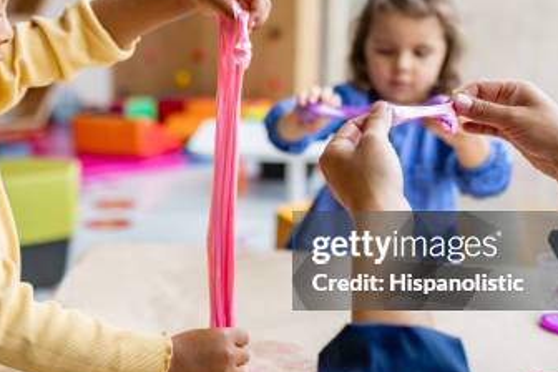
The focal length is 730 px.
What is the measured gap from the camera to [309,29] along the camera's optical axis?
5.44 m

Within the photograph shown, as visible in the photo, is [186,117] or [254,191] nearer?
[254,191]

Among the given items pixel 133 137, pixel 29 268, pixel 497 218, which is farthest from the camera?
pixel 133 137

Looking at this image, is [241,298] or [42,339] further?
[241,298]

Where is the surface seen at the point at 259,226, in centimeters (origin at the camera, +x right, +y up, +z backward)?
(-9, -18, -325)

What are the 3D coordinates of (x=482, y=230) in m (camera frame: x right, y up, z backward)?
(0.29, -0.06, -1.09)

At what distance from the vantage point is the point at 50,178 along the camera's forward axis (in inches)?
92.9

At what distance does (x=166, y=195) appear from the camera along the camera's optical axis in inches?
149

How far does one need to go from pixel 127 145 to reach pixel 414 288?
433cm

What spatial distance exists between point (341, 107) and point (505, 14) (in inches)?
56.1

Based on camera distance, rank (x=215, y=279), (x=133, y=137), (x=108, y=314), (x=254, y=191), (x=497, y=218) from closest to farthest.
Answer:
(x=215, y=279)
(x=108, y=314)
(x=497, y=218)
(x=254, y=191)
(x=133, y=137)

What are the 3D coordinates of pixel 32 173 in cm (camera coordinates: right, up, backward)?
(-82, 4, -238)

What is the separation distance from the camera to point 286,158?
2547mm

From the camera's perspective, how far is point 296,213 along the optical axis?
5.99 feet

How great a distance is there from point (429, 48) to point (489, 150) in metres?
0.24

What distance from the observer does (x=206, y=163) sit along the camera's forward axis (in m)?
4.76

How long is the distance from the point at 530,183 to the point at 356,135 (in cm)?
151

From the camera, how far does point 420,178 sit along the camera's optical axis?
1472 mm

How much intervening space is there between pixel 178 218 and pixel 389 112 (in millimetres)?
2771

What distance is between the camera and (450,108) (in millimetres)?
800

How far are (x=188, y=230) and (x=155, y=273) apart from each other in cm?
214

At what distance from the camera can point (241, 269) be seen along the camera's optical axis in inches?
41.4

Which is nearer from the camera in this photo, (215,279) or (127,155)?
(215,279)
